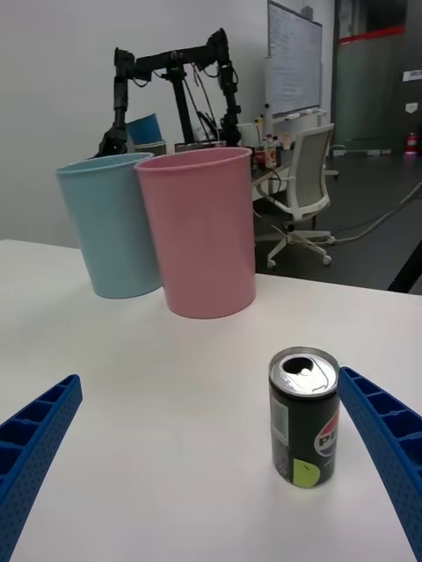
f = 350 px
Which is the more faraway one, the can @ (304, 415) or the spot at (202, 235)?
The spot at (202, 235).
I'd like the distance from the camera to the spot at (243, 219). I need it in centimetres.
About 46.9 cm.
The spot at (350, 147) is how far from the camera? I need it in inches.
It's roughly 256.8 in from the lens.
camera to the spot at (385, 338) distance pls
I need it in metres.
It's roughly 0.428 m from the lens.
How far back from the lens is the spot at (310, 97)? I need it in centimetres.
The depth is 420.5 cm.
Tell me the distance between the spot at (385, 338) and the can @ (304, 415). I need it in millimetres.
About 248 mm apart.
